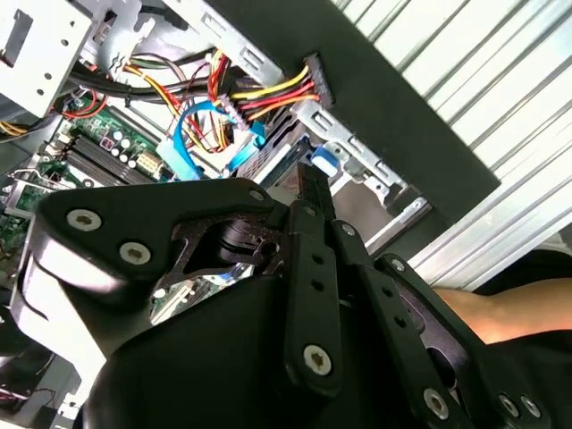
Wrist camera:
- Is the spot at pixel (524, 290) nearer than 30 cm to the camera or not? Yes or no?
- no
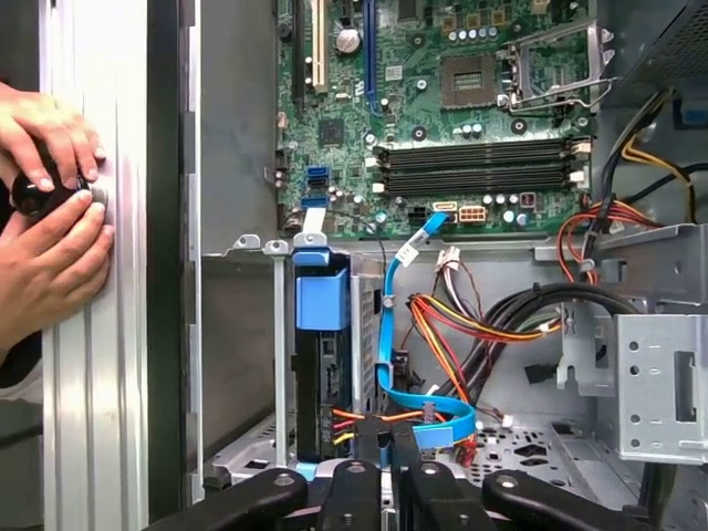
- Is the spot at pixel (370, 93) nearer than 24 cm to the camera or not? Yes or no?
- no
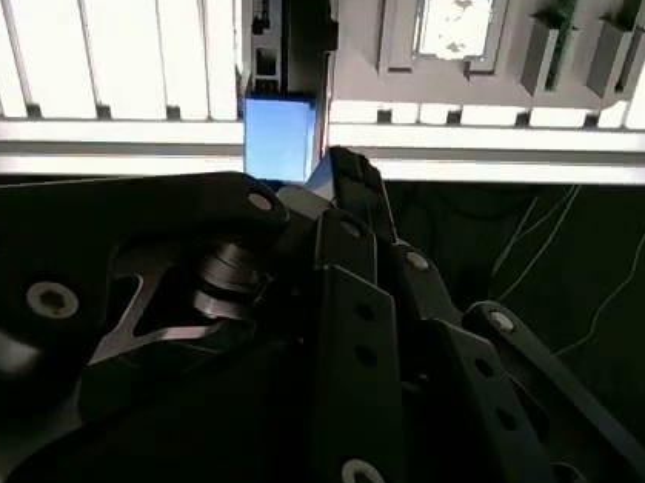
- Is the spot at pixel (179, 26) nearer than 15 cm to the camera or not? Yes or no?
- no
